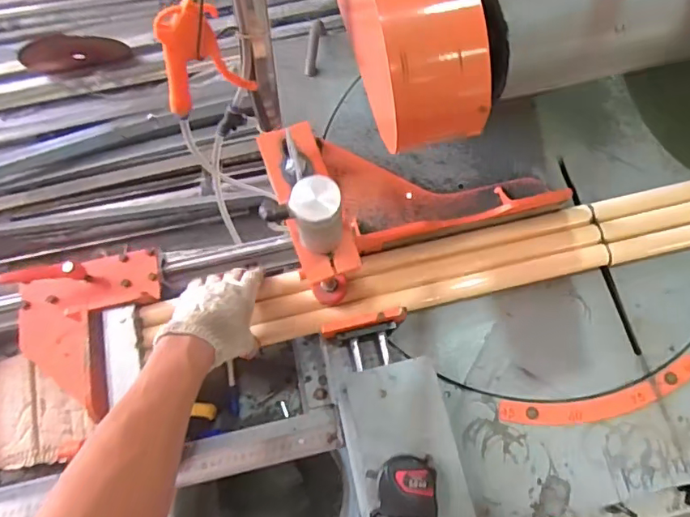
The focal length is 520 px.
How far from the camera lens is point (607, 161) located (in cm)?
69.7

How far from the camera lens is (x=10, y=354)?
77.3 cm

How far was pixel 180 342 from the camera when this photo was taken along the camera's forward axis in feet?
1.599

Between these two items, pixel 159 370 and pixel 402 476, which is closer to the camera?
pixel 159 370

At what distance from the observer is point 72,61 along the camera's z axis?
135.0 centimetres

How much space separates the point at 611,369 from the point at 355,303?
321 mm

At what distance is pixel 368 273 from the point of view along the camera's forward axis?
2.155 feet

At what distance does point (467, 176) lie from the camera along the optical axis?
0.724 metres

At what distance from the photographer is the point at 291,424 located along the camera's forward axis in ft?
2.285

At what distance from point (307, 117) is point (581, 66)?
0.453 meters

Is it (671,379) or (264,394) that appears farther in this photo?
(264,394)

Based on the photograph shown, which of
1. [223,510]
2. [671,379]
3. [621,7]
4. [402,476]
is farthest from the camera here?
[223,510]

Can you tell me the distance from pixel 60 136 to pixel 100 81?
0.579ft

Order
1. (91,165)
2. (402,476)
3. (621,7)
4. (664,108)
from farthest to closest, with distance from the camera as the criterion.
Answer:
(91,165) > (402,476) > (664,108) > (621,7)

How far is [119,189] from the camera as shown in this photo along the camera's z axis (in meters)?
1.422

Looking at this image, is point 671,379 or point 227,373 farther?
point 227,373

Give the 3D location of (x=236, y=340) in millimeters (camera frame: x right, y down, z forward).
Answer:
(-112, 85, 554)

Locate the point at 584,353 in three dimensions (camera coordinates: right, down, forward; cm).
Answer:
(29.4, 11.6, 64.3)

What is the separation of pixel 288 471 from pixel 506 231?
0.827 meters

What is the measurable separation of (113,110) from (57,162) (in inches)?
7.94

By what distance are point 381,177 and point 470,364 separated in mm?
266

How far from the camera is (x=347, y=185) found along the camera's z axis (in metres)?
0.710

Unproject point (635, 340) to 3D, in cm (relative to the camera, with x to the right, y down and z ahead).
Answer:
(35.8, 10.1, 64.4)
